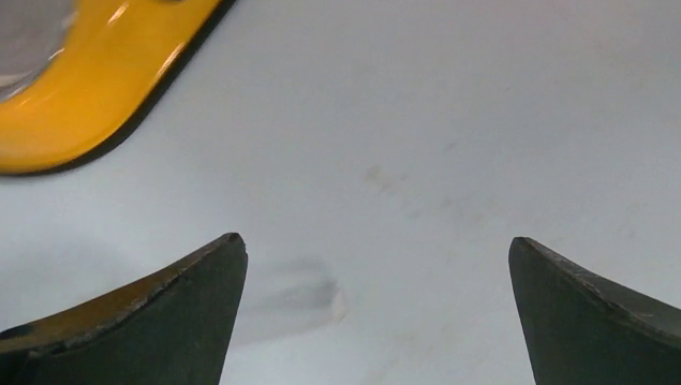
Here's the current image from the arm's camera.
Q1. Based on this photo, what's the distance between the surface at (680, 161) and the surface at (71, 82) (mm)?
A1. It's about 398 mm.

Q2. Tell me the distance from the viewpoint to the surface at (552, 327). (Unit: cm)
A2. That's 10.9 cm.

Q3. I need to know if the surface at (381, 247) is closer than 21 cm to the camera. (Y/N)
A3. N

